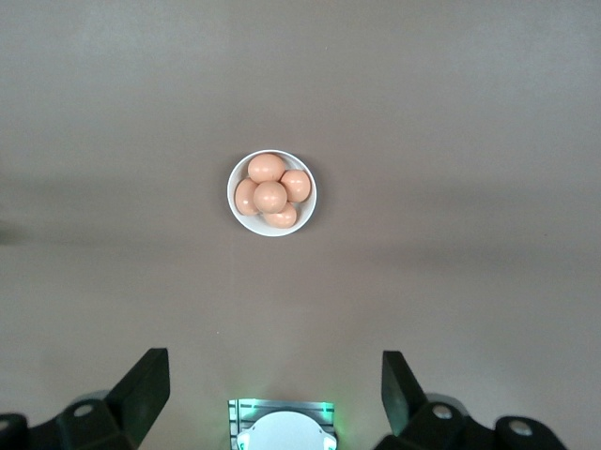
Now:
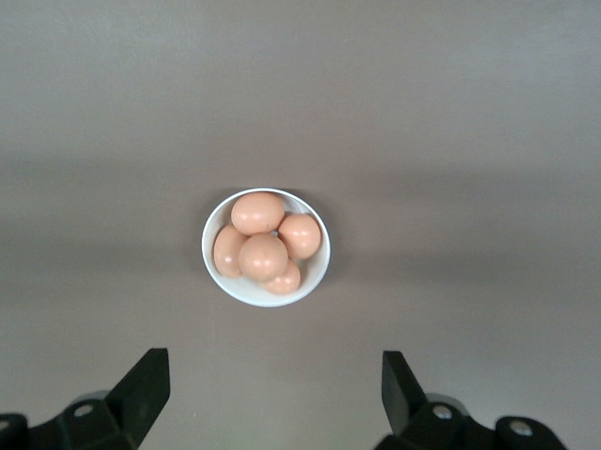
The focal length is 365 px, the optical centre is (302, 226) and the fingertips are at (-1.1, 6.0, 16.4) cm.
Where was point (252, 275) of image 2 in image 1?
[262, 208]
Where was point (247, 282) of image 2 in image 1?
[258, 220]
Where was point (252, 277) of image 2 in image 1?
[262, 210]
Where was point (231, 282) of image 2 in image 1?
[247, 219]
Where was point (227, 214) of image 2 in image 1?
[245, 169]
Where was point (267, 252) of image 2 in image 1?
[273, 190]
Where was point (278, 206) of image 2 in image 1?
[281, 164]
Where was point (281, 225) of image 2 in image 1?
[282, 177]
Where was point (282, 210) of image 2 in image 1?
[283, 168]
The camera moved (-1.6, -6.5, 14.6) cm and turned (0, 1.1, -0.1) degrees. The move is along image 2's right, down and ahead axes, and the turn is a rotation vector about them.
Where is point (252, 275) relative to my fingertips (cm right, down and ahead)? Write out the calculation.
Same point in image 1: (262, 208)
Lens distortion: small
With the camera's turn undone = (262, 208) rotated by (0, -1.1, 0.1) degrees = (255, 208)
Shift in y = 208 - 275 = -67 px
Pixels from centre = 208 - 226 = -18 px
Depth = (focal length × move down - pixels from centre × move ahead) / shift = (365 × (-6.5) - (-18) × 14.6) / (-67) = (-2372.5 - (-262.8)) / (-67) = -2109.7 / (-67) = 31.5 cm
Right of the camera = (x - centre x) × depth / focal length = (252 - 302) × 31.5 / 365 = -4.3 cm
Down from the camera = (y - centre y) × depth / focal length = (275 - 226) × 31.5 / 365 = 4.2 cm
From the fingertips = (right, down, depth) - fingertips = (-4.3, 4.2, 31.5) - (-1.1, 6.0, 16.4) = (-3.2, -1.8, 15.1) cm
Is that point where the fingertips would close? no
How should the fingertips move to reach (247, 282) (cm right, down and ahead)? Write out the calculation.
Same point in image 1: (258, 220)
Lens distortion: small
With the camera's turn undone = (258, 220) rotated by (0, -1.1, 0.1) degrees = (251, 220)
Shift in y = 220 - 282 = -62 px
Pixels from centre = 220 - 226 = -6 px
Depth = (focal length × move down - pixels from centre × move ahead) / shift = (365 × (-6.5) - (-6) × 14.6) / (-62) = (-2372.5 - (-87.6)) / (-62) = -2284.9 / (-62) = 36.9 cm
Right of the camera = (x - centre x) × depth / focal length = (247 - 302) × 36.9 / 365 = -5.6 cm
Down from the camera = (y - centre y) × depth / focal length = (282 - 226) × 36.9 / 365 = 5.7 cm
From the fingertips = (right, down, depth) - fingertips = (-5.6, 5.7, 36.9) - (-1.1, 6.0, 16.4) = (-4.5, -0.3, 20.5) cm
Is that point where the fingertips would close? no
